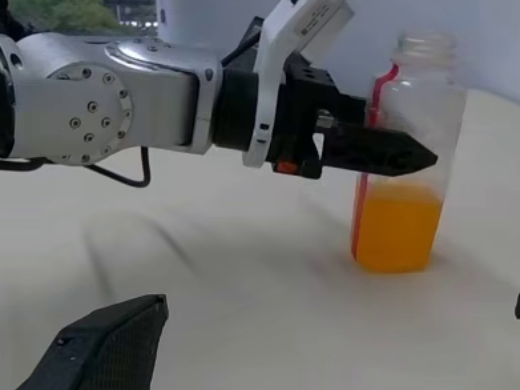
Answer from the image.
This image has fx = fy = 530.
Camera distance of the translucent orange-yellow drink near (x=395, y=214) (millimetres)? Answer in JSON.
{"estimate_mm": 351}
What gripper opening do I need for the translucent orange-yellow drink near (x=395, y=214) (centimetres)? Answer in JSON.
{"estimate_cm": 5.8}
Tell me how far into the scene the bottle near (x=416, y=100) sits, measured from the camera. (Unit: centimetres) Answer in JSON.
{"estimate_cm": 31.5}
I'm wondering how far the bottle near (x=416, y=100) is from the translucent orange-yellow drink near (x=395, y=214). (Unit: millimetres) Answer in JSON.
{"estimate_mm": 75}
